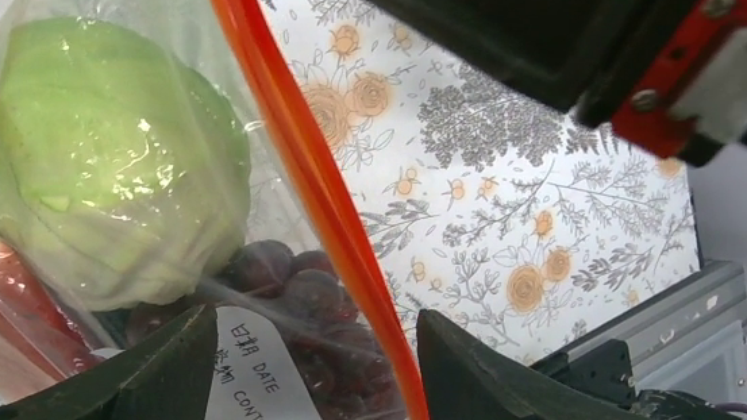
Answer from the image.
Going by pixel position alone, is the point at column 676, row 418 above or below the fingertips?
below
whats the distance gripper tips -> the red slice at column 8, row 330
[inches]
~3.8 inches
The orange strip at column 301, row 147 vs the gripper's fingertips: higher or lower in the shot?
higher
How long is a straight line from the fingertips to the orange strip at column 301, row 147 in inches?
~2.1 inches
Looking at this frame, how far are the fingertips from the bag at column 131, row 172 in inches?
~2.7 inches
